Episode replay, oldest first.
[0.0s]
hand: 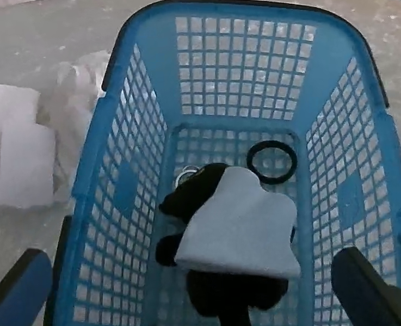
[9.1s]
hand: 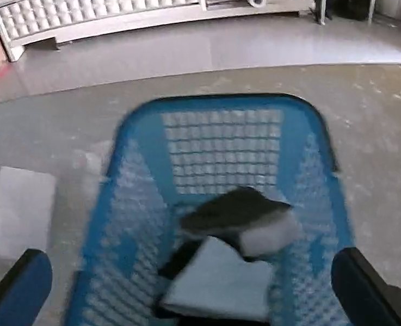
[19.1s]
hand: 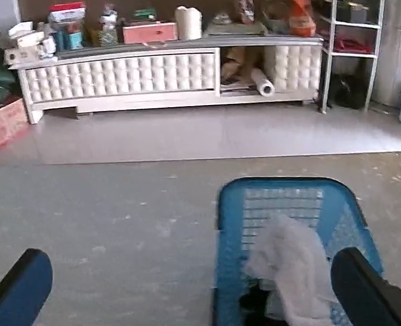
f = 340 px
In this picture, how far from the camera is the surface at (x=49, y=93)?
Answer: Looking through the camera, the surface at (x=49, y=93) is about 175 cm away.
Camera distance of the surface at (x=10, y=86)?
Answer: Relative to the camera, the surface at (x=10, y=86) sits at a depth of 170 cm.
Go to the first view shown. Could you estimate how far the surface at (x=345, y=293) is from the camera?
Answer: The surface at (x=345, y=293) sits 9 cm from the camera.
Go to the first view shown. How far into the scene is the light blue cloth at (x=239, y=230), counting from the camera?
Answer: The light blue cloth at (x=239, y=230) is at a depth of 20 cm.
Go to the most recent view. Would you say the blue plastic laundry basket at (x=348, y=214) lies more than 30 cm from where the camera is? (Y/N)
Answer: Y
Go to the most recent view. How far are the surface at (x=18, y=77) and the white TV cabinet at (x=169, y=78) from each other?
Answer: The direct distance between the surface at (x=18, y=77) and the white TV cabinet at (x=169, y=78) works out to 90 cm.
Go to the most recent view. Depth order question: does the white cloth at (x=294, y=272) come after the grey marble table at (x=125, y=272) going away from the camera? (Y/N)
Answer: N
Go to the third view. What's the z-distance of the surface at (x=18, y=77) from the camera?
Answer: The distance from the camera to the surface at (x=18, y=77) is 170 cm.
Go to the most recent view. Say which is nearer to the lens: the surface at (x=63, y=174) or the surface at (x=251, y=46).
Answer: The nearer to the camera, of the surface at (x=63, y=174) and the surface at (x=251, y=46), is the surface at (x=63, y=174).
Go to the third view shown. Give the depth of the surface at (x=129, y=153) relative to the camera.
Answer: The depth of the surface at (x=129, y=153) is 155 cm.
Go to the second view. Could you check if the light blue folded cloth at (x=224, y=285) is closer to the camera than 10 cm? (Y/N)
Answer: N
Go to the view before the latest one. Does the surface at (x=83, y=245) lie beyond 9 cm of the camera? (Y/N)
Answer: Y
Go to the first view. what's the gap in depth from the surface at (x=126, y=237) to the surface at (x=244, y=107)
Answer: The surface at (x=244, y=107) is farther from the camera than the surface at (x=126, y=237) by 9 cm.
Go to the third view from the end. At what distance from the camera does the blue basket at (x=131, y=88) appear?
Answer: By my estimate, the blue basket at (x=131, y=88) is 22 cm from the camera.
